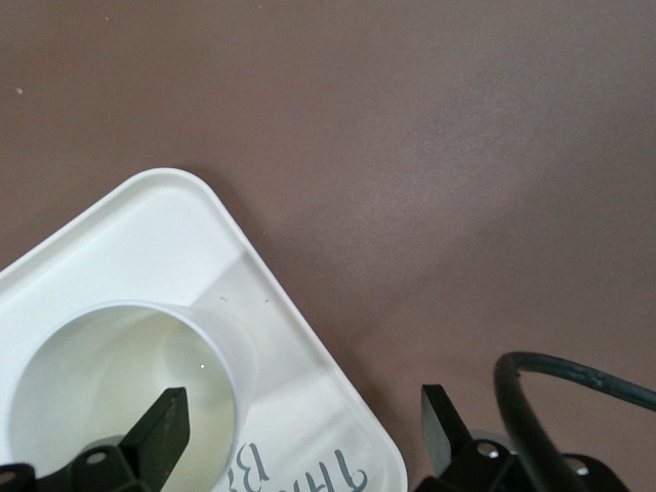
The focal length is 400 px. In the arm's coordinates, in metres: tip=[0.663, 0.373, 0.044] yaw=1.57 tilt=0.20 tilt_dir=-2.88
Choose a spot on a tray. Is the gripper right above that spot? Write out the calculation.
Tray: pixel (160, 241)
Going straight down, the gripper lands at: (313, 368)
Offset right in the picture ~ -0.082 m
Offset up in the picture ~ 0.068 m
Picture right, in the arm's axes = (cos(yaw), sin(yaw)) = (cos(1.57), sin(1.57)) = (0.001, 1.000)
Picture up, in the arm's axes = (-sin(yaw), cos(yaw)) = (-1.000, 0.001)
Move = offset right * picture right + offset up * picture up = -0.082 * (0.001, 1.000) + 0.068 * (-1.000, 0.001) = (-0.068, -0.082) m
Target = tip + move = (0.663, 0.373) + (-0.068, -0.082) = (0.595, 0.291) m
Distance to move = sqrt((-0.068)**2 + (-0.082)**2) = 0.107 m
Lined up (within 0.02 m)? 0.107 >= 0.02, so no
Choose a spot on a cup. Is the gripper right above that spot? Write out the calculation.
Cup: pixel (106, 364)
Going straight down, the gripper lands at: (313, 368)
Offset right in the picture ~ -0.088 m
Offset up in the picture ~ 0.010 m
Picture right, in the arm's axes = (cos(yaw), sin(yaw)) = (cos(1.57), sin(1.57)) = (0.001, 1.000)
Picture up, in the arm's axes = (-sin(yaw), cos(yaw)) = (-1.000, 0.001)
Move = offset right * picture right + offset up * picture up = -0.088 * (0.001, 1.000) + 0.010 * (-1.000, 0.001) = (-0.010, -0.088) m
Target = tip + move = (0.663, 0.373) + (-0.010, -0.088) = (0.653, 0.285) m
Distance to move = sqrt((-0.010)**2 + (-0.088)**2) = 0.089 m
Lined up (within 0.02 m)? 0.089 >= 0.02, so no
